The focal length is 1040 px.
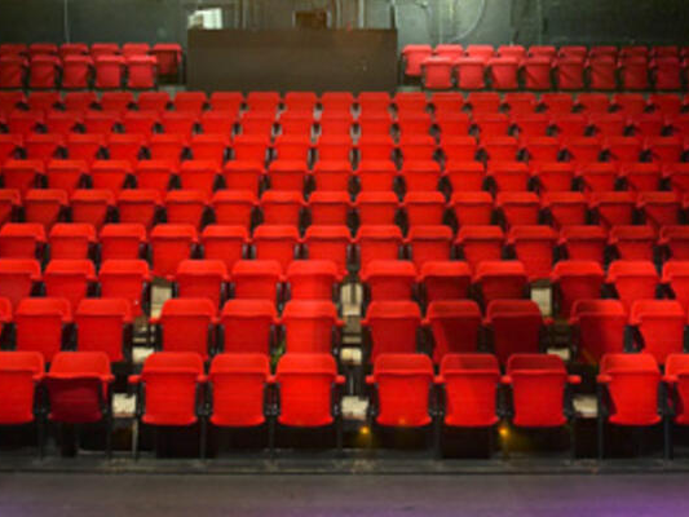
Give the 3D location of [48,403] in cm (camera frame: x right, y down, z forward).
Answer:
(-114, 56, 402)

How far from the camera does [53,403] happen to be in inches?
157

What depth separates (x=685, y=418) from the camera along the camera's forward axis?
3.96 metres

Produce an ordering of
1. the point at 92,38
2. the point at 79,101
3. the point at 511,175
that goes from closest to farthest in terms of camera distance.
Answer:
the point at 511,175, the point at 79,101, the point at 92,38

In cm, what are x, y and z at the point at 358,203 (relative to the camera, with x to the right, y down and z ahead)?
(8, -30, 562)

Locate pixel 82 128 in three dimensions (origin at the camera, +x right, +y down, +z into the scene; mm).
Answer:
(-1826, -905, 7271)

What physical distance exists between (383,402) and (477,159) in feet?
9.85

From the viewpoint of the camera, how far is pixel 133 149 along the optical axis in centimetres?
656

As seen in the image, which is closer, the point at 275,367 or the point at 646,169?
the point at 275,367

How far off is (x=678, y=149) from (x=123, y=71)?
15.5 ft

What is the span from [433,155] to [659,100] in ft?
7.20

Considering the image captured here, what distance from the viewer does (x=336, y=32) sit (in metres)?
8.57

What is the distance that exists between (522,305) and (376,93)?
13.0 ft

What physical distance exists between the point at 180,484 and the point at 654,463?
179 cm

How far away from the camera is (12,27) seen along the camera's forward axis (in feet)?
32.5

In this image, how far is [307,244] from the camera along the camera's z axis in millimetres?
5227

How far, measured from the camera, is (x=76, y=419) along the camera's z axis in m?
3.99

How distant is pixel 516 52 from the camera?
29.6 ft

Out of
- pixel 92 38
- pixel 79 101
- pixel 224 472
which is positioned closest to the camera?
pixel 224 472

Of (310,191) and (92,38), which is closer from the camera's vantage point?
(310,191)

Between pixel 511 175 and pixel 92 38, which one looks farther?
pixel 92 38

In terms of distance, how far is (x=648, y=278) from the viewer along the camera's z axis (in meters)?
4.71

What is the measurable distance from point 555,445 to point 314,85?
5.08 metres
